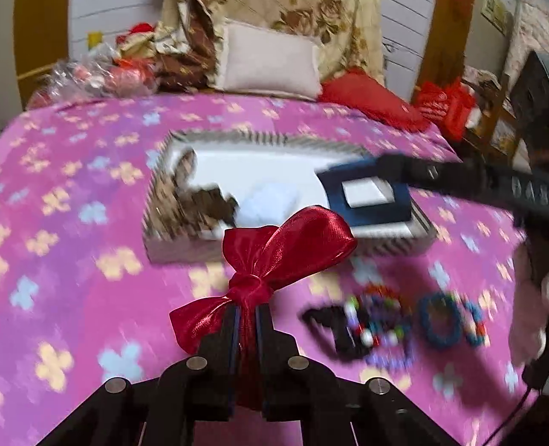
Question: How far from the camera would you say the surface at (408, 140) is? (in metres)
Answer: about 0.695 metres

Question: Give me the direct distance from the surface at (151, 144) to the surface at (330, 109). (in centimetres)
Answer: about 45.2 centimetres

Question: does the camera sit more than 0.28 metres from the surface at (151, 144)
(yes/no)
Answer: yes

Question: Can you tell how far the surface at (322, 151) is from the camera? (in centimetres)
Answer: about 43.4 centimetres

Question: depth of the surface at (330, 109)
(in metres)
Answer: about 0.631 metres

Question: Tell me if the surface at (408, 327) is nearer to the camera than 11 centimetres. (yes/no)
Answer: no

